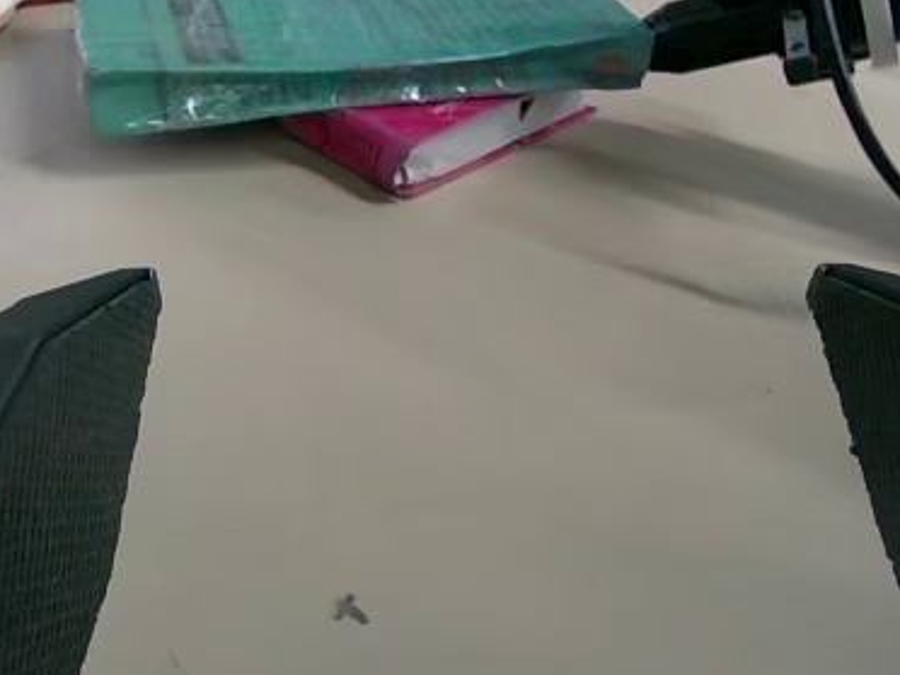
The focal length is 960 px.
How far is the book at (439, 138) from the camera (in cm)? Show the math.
Physical size ≈ 3.1 cm
Edge pixels: (436, 105), (443, 182)
Size in the image = √((443 − 436)² + (182 − 105)²) = 77 px
Depth = focal length × physical size ÷ size in the image = 960 × 3.1 ÷ 77 = 38.6 cm
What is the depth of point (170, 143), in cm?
39.7
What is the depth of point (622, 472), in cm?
25.3
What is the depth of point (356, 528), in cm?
22.6
